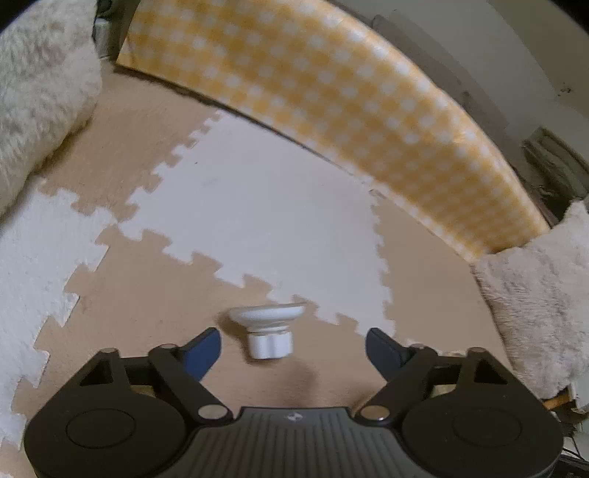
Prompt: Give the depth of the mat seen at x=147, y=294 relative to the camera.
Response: 173 millimeters.

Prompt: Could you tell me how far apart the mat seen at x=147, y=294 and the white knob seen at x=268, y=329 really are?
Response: Somewhere around 89 millimeters.

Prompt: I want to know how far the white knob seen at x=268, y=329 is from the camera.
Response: Roughly 173 millimeters from the viewpoint.

